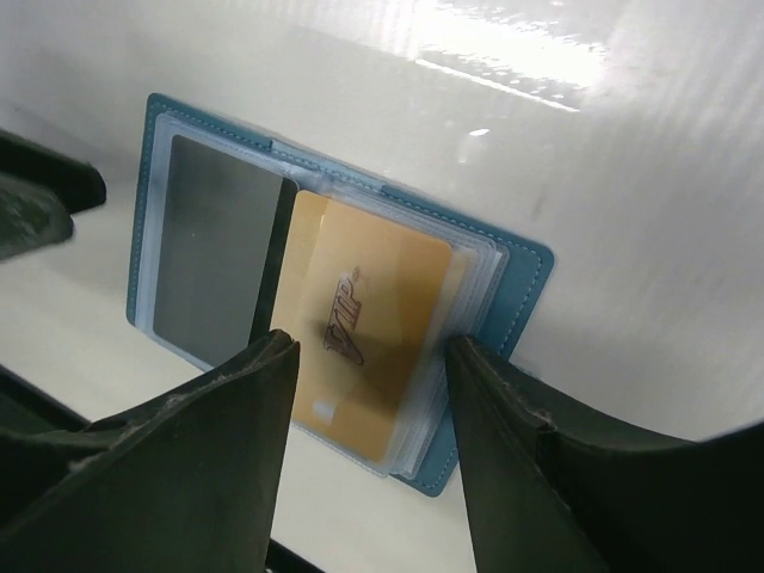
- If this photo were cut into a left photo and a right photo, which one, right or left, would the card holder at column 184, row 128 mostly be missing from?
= right
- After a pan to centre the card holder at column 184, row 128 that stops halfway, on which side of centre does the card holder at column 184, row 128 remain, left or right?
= left
